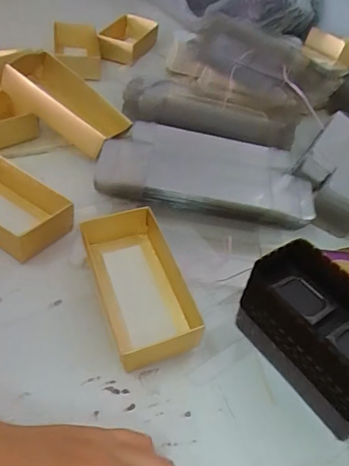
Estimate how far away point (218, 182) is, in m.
0.405
